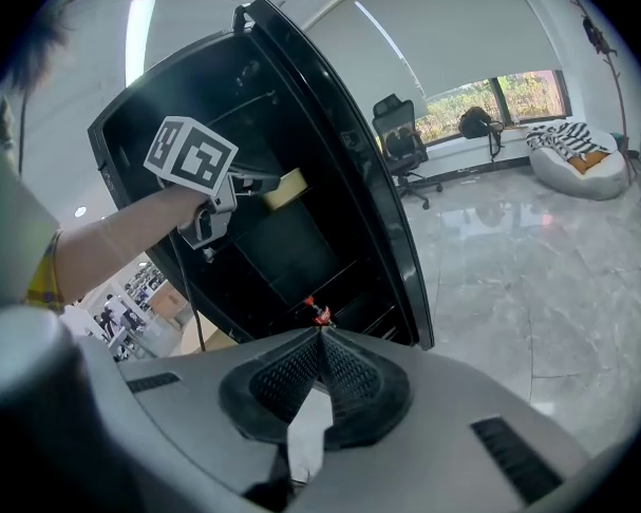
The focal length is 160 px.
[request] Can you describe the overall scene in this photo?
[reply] A tilted wrist-level view shows a room with a shiny grey marbled floor and a large open black cabinet or fridge. A person's arm reaches toward it with a device topped by a white cube with black-and-white markers. In the background there are a black office chair, a window with a blind, and a light-coloured beanbag-like seat with a striped cloth on it.
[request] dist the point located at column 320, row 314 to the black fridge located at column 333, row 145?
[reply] 42.9 centimetres
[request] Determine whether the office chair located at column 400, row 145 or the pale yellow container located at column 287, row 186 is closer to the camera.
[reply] the pale yellow container
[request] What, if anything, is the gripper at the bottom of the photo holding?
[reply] Nothing that can be clearly seen
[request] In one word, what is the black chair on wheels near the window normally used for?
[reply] Sitting
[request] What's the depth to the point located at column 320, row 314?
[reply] 46.9 centimetres
